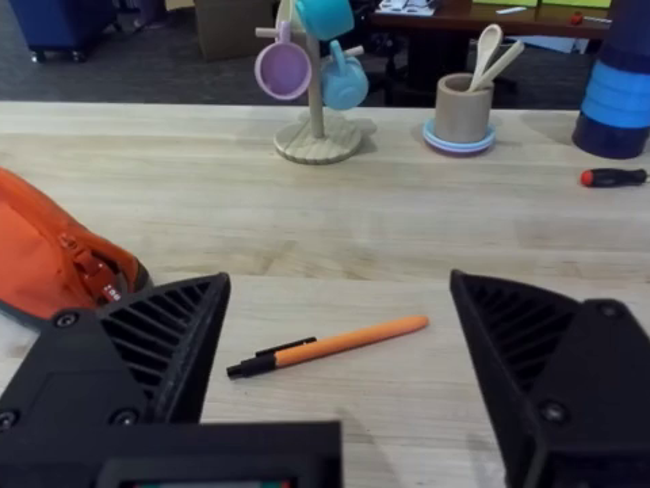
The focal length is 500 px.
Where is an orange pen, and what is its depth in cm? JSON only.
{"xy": [328, 344], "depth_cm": 34.1}
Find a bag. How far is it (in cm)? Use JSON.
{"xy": [4, 236], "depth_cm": 34.2}
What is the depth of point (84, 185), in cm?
51.3
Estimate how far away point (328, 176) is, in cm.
51.6
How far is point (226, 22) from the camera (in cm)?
306.9
